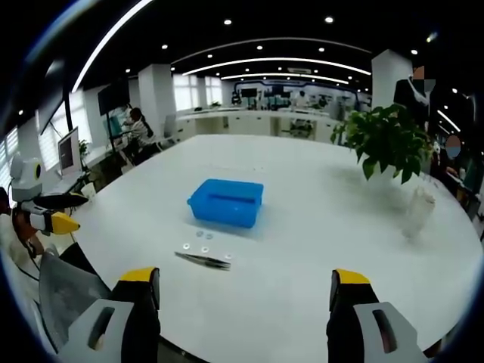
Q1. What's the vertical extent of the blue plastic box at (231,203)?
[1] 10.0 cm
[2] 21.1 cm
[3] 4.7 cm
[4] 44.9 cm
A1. [3] 4.7 cm

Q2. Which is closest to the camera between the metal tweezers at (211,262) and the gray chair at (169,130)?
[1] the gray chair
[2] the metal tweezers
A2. [2] the metal tweezers

